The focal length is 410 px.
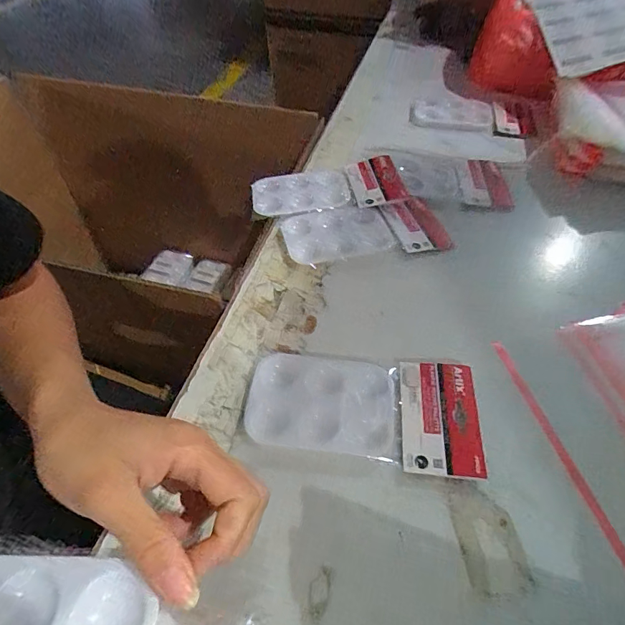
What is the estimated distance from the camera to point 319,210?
1.683ft

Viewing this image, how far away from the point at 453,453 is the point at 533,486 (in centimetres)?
6.4

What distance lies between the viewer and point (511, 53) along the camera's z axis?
68.7 cm

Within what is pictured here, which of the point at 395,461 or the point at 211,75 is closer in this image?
the point at 395,461

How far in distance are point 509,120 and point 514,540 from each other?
2.026ft

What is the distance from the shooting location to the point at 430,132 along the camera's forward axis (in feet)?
2.229

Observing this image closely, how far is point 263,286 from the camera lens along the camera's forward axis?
1.499 ft

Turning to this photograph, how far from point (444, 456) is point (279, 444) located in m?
0.132

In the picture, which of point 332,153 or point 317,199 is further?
point 332,153

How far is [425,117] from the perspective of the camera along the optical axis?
694 millimetres

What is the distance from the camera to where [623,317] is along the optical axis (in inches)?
16.55

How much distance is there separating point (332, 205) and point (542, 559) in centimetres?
40.7

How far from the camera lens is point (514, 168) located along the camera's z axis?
0.592 m

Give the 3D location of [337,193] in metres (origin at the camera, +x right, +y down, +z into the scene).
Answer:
(0.032, -0.152, 0.529)

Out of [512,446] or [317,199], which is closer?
[512,446]

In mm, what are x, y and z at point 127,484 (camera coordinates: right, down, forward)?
(-83, 77, 187)

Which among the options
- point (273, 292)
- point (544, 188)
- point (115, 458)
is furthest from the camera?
point (544, 188)

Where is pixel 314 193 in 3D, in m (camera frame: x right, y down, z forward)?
(0.002, -0.154, 0.534)

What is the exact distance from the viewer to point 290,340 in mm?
409

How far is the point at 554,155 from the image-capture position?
558 millimetres

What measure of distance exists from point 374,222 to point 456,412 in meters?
0.249

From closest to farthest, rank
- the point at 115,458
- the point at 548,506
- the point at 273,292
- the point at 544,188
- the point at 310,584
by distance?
the point at 115,458
the point at 310,584
the point at 548,506
the point at 273,292
the point at 544,188

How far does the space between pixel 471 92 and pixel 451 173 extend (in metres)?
0.496
